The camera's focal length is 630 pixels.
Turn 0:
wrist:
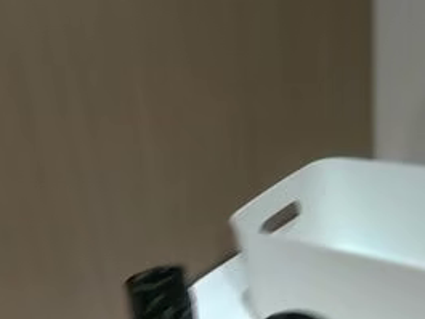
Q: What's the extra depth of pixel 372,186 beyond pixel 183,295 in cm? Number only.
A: 28.8
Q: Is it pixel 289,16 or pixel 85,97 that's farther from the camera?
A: pixel 289,16
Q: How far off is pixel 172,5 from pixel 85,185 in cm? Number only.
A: 20.2
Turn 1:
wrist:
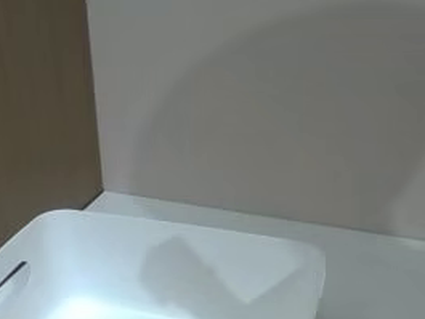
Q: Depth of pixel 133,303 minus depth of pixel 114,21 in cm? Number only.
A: -16.4
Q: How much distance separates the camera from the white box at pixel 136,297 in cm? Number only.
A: 67.2
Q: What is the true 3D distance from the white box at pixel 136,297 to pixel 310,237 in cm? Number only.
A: 26.5
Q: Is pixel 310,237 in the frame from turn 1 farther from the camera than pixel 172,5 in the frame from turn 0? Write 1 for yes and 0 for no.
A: 1
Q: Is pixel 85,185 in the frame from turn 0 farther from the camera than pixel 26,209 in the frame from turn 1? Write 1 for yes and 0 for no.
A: 0
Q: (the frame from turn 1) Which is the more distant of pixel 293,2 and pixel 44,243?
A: pixel 293,2
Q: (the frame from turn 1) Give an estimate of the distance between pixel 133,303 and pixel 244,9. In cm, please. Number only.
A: 36.8
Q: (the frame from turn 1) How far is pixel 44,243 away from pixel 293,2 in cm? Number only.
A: 39.0
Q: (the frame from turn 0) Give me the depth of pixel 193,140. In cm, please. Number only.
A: 71.0
